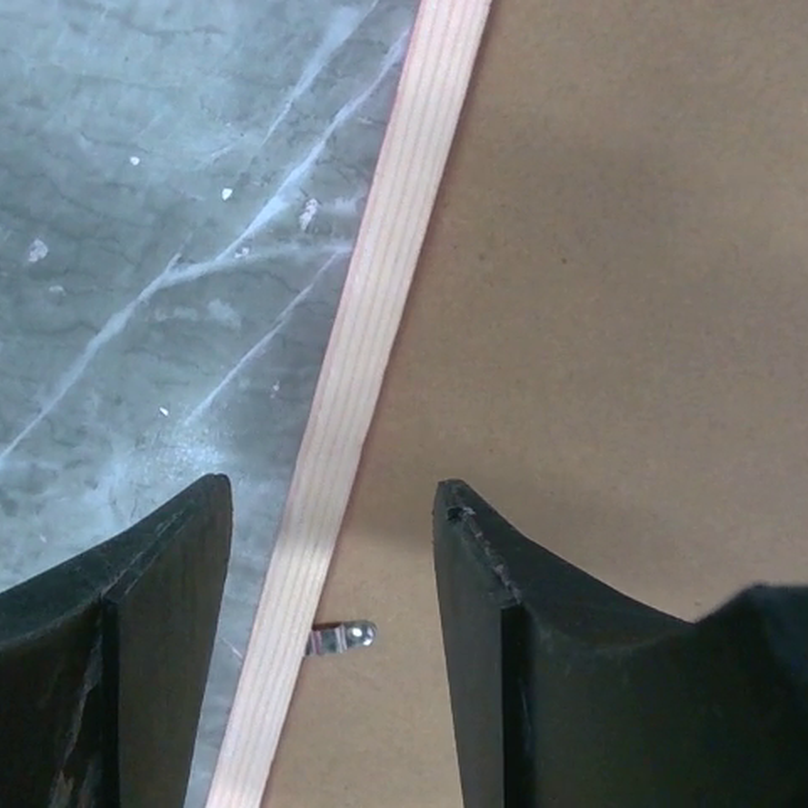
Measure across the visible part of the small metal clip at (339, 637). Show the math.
Physical size ≈ 1.9 cm
Opposite edges: (308, 642), (376, 632)
Apparent size = √((376 - 308)² + (642 - 632)²) = 69 px
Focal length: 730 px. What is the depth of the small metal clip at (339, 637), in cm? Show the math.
Depth = focal length · physical size / apparent size = 730 · 1.9 / 69 = 20.1 cm
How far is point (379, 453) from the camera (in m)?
0.185
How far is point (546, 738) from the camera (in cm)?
6.1
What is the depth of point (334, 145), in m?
0.176
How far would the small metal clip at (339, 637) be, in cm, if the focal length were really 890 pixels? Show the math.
Depth = focal length · physical size / apparent size = 890 · 1.9 / 69 = 24.5 cm
